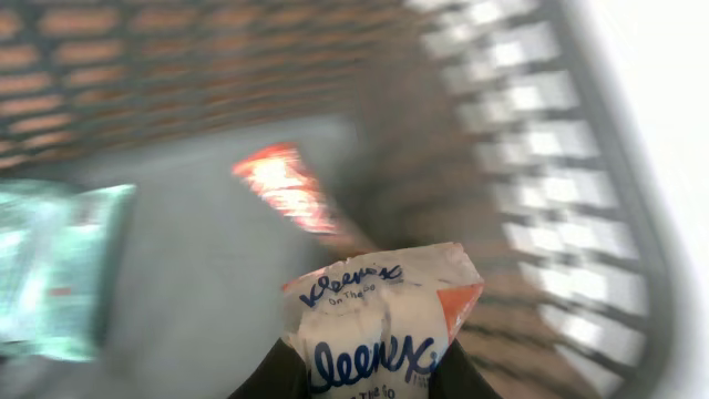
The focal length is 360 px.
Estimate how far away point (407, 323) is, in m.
0.066
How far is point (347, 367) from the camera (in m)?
0.064
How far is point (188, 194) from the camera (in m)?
0.323
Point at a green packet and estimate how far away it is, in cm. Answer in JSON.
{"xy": [60, 223], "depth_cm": 25.3}
